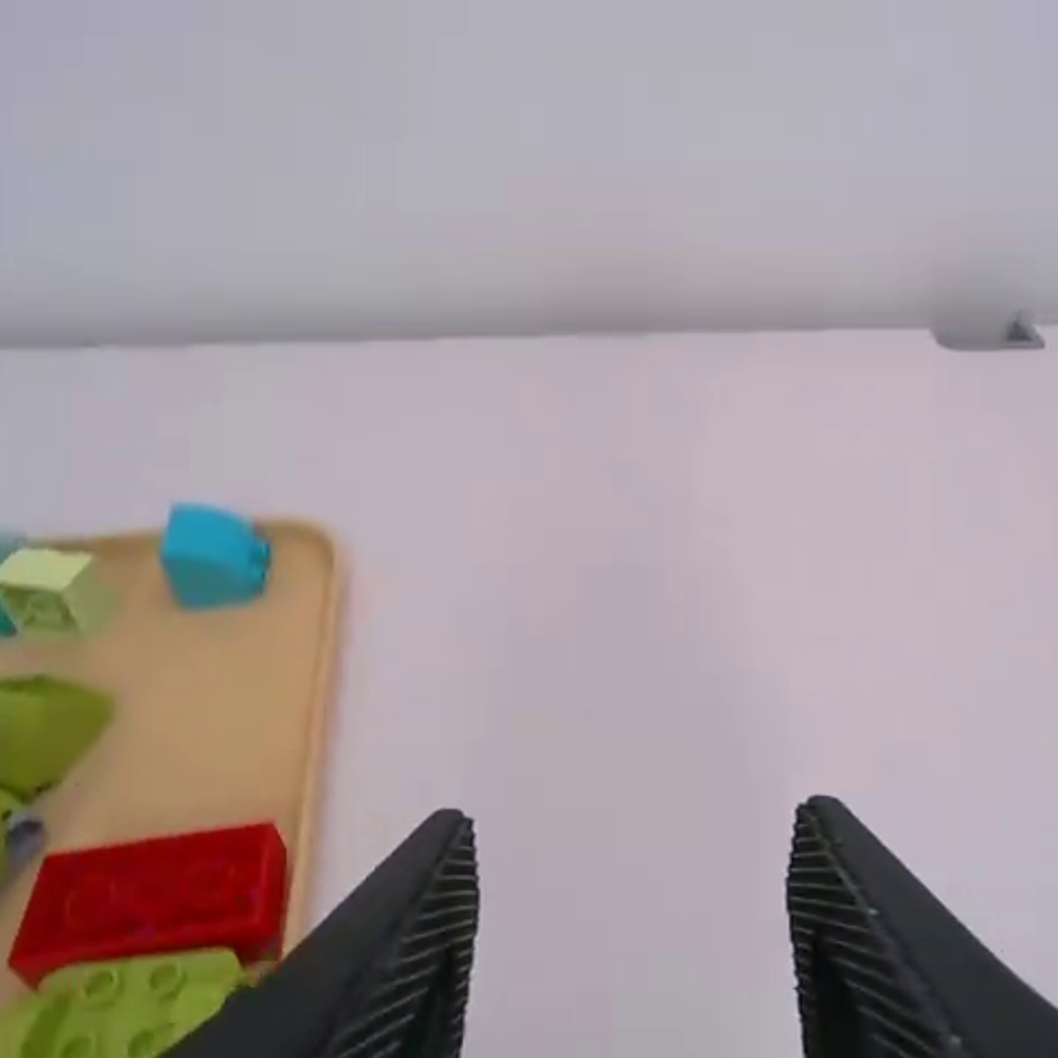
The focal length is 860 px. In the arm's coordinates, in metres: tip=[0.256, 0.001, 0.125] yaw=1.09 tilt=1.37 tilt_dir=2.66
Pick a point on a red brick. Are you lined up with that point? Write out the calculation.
Red brick: pixel (150, 893)
Where the gripper would land, going straight down: below the image
Error right in the image ~ -0.135 m
Error up in the image ~ 0.074 m
Image right, in the arm's axes = (cos(yaw), sin(yaw)) = (cos(1.09), sin(1.09)) = (0.462, 0.887)
Image up, in the arm's axes = (-sin(yaw), cos(yaw)) = (-0.887, 0.462)
Move = error right * image right + error up * image up = -0.135 * (0.462, 0.887) + 0.074 * (-0.887, 0.462) = (-0.128, -0.086) m
Goal = tip + move = (0.256, 0.001) + (-0.128, -0.086) = (0.128, -0.085) m
Distance to move = sqrt((-0.128)**2 + (-0.086)**2) = 0.154 m
Lined up (within 0.02 m)? 0.154 >= 0.02, so no
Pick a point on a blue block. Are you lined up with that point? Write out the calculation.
Blue block: pixel (212, 556)
Where the gripper would land, going straight down: below the image
Error right in the image ~ -0.167 m
Error up in the image ~ 0.210 m
Image right, in the arm's axes = (cos(yaw), sin(yaw)) = (cos(1.09), sin(1.09)) = (0.462, 0.887)
Image up, in the arm's axes = (-sin(yaw), cos(yaw)) = (-0.887, 0.462)
Move = error right * image right + error up * image up = -0.167 * (0.462, 0.887) + 0.210 * (-0.887, 0.462) = (-0.263, -0.051) m
Goal = tip + move = (0.256, 0.001) + (-0.263, -0.051) = (-0.007, -0.050) m
Distance to move = sqrt((-0.263)**2 + (-0.051)**2) = 0.268 m
Lined up (within 0.02 m)? 0.268 >= 0.02, so no
